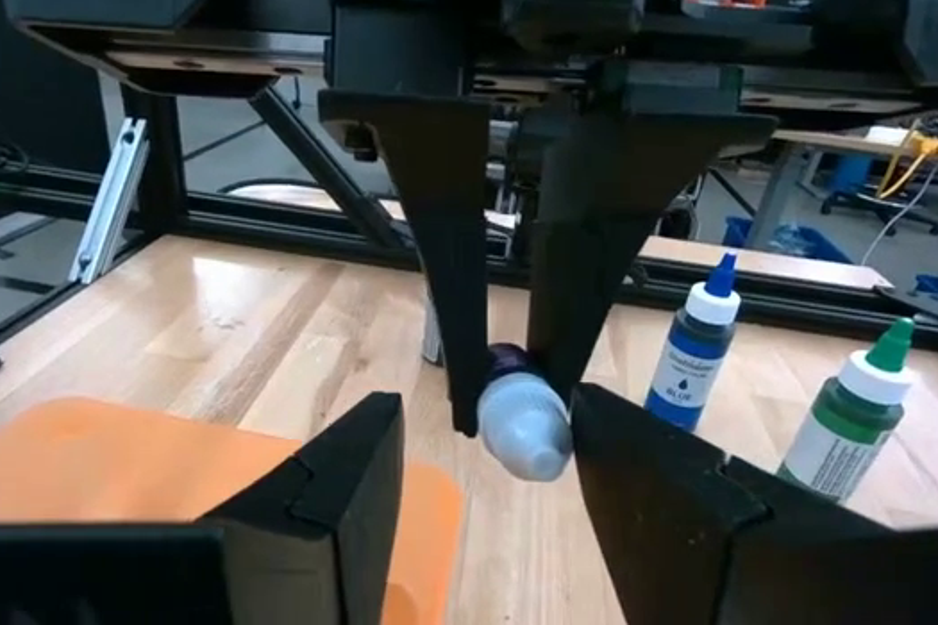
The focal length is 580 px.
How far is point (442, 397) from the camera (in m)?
0.372
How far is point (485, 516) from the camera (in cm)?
29.1
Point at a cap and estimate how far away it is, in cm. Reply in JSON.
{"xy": [524, 427], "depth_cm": 10.7}
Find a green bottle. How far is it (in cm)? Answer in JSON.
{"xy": [854, 427], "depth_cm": 27.7}
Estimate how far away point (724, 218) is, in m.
3.002
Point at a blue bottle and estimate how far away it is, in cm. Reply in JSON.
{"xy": [695, 356], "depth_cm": 33.4}
